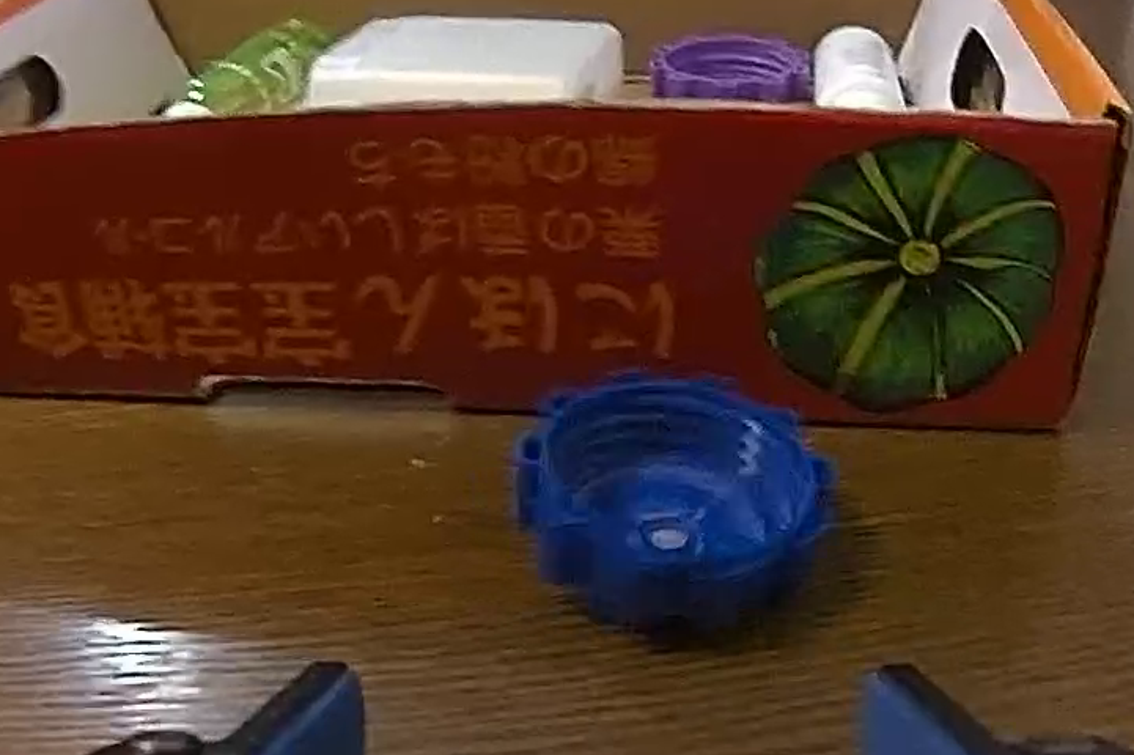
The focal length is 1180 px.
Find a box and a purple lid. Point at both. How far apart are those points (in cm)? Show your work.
Box: pixel (845, 265), depth ≈ 21.5 cm
Purple lid: pixel (705, 66), depth ≈ 37.4 cm
Gap in the image plane ≈ 8.7 cm
Depth gap = 37.4 - 21.5 = 15.9 cm
Total distance = √(gap in the image plane² + depth gap²) = √(8.7² + 15.9²) = 18.1 cm
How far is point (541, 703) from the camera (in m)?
0.181
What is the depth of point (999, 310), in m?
0.217
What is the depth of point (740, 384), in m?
0.234
